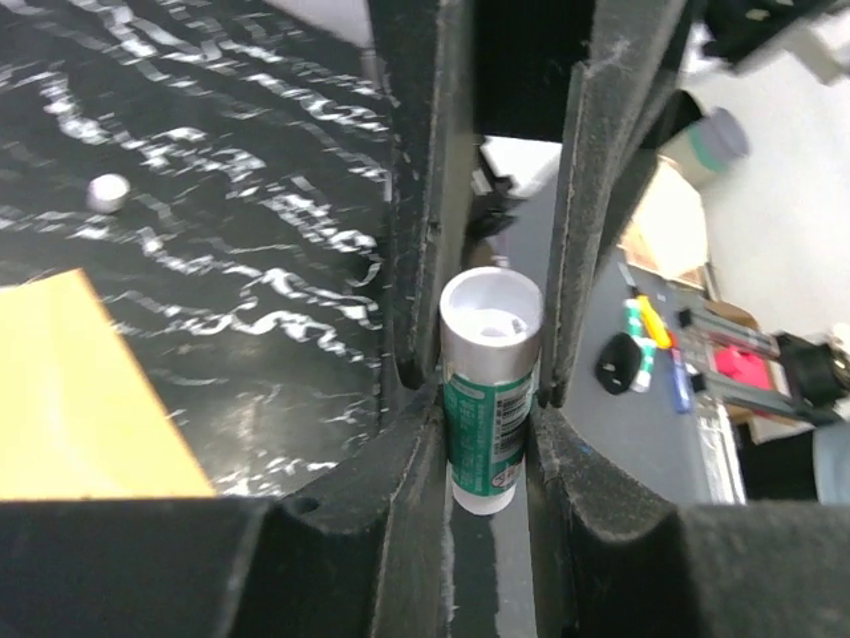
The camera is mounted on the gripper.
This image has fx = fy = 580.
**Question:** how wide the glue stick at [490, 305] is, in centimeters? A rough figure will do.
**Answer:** 2 centimeters

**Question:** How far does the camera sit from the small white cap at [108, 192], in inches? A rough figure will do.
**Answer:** 17 inches

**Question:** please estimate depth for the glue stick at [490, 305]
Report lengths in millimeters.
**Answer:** 109 millimeters

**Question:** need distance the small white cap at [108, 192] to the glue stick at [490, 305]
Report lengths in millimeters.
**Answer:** 440 millimeters

